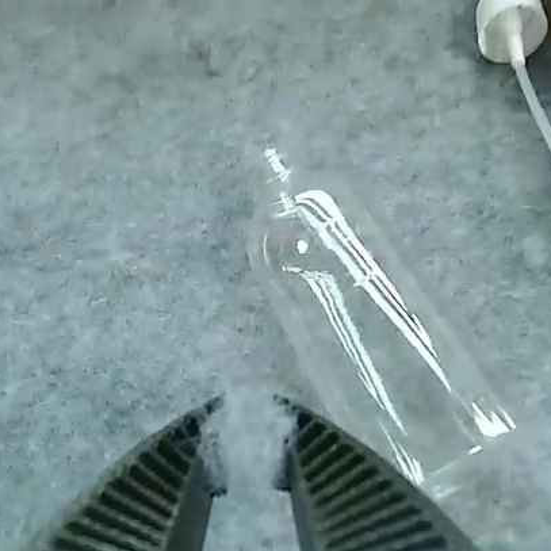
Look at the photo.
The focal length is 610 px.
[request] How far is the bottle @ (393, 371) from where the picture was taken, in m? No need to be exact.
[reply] Approx. 0.19 meters
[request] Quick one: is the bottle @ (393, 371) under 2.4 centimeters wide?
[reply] No
